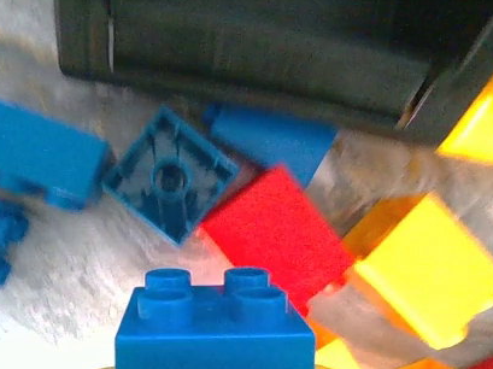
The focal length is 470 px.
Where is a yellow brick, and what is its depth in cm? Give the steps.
Pixel: (421, 268)
Endpoints: (368, 213), (471, 316)
Apparent size = √((471 − 368)² + (316 − 213)²) = 146 px
Physical size ≈ 4.7 cm
Depth = focal length × physical size / apparent size = 470 × 4.7 / 146 = 15.1 cm
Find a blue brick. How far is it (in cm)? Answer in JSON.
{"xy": [215, 361], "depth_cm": 7.2}
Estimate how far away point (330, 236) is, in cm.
14.4
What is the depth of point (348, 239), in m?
0.171
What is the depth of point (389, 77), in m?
0.136
